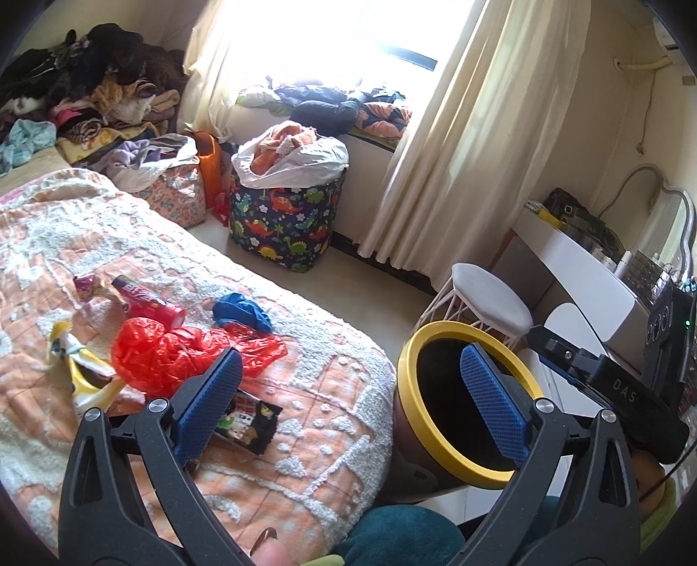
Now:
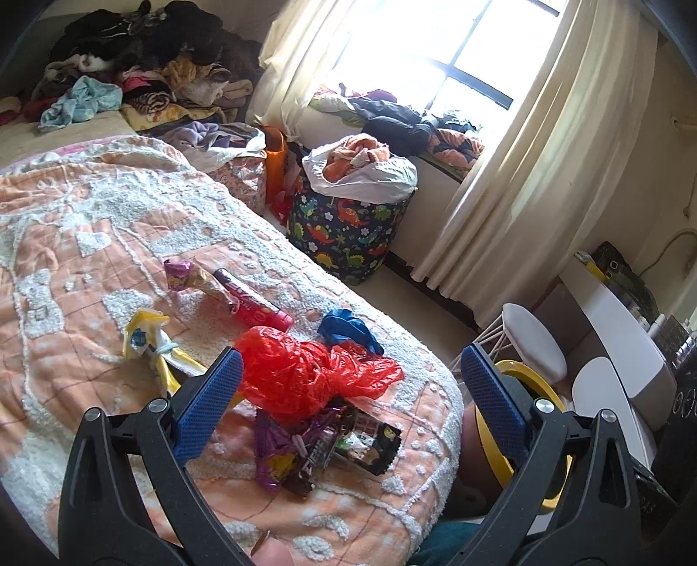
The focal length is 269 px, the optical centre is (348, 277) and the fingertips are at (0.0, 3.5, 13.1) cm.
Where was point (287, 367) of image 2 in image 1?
[148, 349]
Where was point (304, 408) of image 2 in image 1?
[167, 387]
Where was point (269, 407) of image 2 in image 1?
[144, 389]
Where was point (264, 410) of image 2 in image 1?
[148, 394]
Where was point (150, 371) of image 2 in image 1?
[70, 372]
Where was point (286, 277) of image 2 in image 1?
[184, 273]
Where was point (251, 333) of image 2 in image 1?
[125, 324]
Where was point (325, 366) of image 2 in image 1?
[193, 348]
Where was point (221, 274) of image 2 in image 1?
[119, 280]
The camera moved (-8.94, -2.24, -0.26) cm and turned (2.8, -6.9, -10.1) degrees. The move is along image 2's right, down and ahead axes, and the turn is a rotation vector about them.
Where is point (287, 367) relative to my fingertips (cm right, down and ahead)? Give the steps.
Same point in image 1: (148, 349)
Lens distortion: too large to triangulate
Depth ≈ 16.0 cm
Right of the camera ≈ -3.8 cm
Down from the camera ≈ 5.7 cm
From the fingertips = (right, down, depth) - fingertips = (-3.8, 5.7, 16.0) - (0.0, 3.5, 13.1) = (-3.8, 2.2, 2.9) cm
Would closing now pinch that exact spot? no
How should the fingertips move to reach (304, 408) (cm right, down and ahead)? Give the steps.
Same point in image 1: (167, 387)
Lens distortion: too large to triangulate
Depth ≈ 15.5 cm
Right of the camera ≈ -2.8 cm
Down from the camera ≈ 8.4 cm
From the fingertips = (right, down, depth) - fingertips = (-2.8, 8.4, 15.5) - (0.0, 3.5, 13.1) = (-2.8, 4.9, 2.4) cm
Would closing now pinch that exact spot? no
